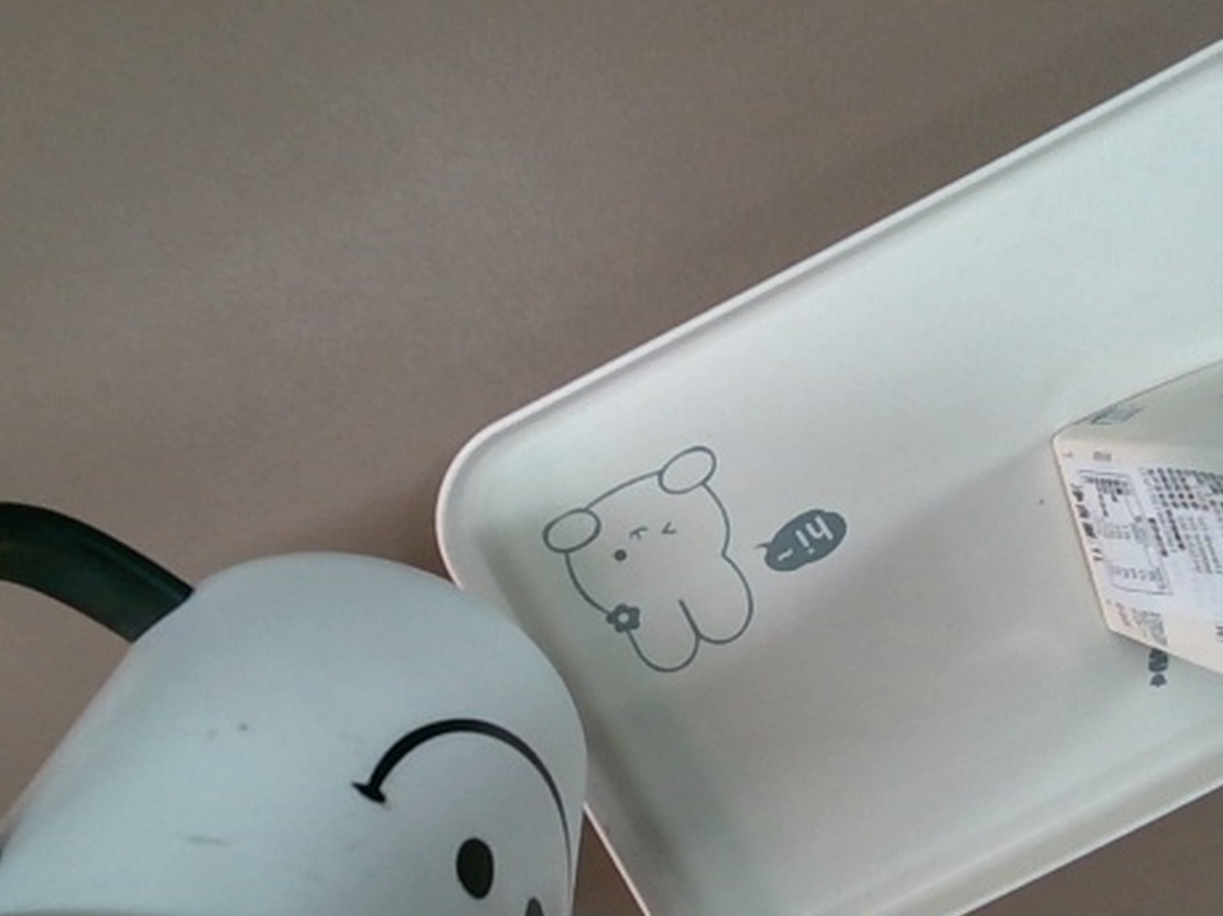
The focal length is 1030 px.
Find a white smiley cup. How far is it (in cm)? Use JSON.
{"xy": [295, 832], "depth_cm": 12.6}
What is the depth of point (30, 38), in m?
0.292
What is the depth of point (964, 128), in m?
0.310
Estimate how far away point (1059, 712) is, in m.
0.350
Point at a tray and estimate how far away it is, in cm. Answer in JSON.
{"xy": [781, 540], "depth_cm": 33.2}
